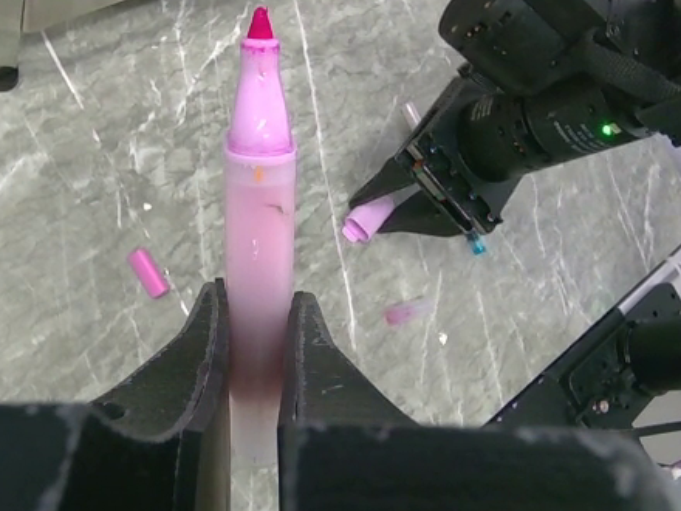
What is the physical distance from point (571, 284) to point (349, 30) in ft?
1.002

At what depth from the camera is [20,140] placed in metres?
0.353

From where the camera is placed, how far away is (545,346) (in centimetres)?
53.5

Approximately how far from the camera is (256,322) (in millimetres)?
116

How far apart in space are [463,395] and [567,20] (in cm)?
28.9

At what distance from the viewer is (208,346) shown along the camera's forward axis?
0.334ft

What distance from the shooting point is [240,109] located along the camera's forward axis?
0.357 feet

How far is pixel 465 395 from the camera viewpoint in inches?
18.75

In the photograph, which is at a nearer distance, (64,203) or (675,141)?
(675,141)

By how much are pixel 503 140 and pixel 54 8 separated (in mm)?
269

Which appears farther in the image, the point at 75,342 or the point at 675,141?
the point at 75,342

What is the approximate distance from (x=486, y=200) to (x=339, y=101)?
0.157 meters

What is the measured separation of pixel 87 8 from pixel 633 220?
0.560 m

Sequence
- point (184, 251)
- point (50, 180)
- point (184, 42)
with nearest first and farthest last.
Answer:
point (50, 180)
point (184, 251)
point (184, 42)

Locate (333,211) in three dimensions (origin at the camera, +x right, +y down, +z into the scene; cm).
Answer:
(-0.6, -3.4, 45.8)

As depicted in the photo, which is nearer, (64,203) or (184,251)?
(64,203)

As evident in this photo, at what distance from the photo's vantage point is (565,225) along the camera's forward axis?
0.591 meters

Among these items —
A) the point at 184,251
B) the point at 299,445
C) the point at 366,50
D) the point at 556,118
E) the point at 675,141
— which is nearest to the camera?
the point at 299,445

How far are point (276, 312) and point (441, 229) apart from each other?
0.314m

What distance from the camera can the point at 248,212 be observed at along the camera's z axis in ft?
0.372

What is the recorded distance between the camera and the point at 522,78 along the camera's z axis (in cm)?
31.1

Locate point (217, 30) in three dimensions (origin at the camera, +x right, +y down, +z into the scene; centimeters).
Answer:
(-9.3, -17.1, 44.6)

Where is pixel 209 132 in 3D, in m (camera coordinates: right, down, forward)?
(-0.093, -0.087, 0.421)
